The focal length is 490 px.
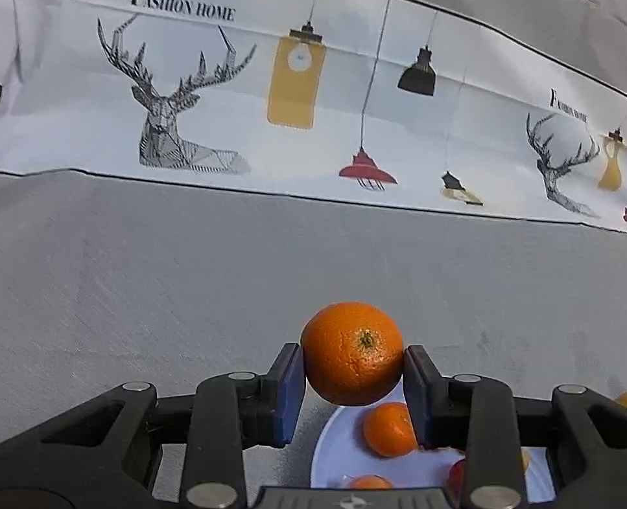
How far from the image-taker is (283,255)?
433 millimetres

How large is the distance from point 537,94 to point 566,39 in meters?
0.111

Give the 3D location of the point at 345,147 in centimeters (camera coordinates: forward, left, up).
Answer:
(60.1, -3.9, 13.5)

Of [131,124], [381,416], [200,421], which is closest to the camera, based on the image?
[200,421]

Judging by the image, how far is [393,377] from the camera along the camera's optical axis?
0.485 feet

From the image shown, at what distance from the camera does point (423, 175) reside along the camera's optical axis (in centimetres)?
63.5

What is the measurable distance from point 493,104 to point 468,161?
0.095m

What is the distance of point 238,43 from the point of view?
1.739 ft

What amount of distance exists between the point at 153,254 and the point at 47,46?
0.906 feet

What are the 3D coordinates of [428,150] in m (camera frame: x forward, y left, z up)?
(0.652, -0.160, 0.146)

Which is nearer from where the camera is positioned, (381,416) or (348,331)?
(348,331)

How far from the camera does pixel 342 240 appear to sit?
0.476m

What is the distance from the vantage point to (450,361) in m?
0.386

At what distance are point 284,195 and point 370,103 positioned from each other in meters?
0.196

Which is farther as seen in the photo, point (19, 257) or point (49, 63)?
point (49, 63)

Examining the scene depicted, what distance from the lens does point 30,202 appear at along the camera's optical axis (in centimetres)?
36.9

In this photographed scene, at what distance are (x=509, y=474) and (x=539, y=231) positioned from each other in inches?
25.10

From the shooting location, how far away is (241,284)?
0.390m

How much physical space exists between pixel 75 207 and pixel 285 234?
0.650ft

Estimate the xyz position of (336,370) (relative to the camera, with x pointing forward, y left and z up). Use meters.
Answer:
(0.145, -0.007, -0.036)

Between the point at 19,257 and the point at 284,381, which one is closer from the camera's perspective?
the point at 284,381

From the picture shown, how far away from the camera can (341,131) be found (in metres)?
0.602

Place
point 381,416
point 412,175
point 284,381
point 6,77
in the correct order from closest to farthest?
point 284,381
point 381,416
point 6,77
point 412,175
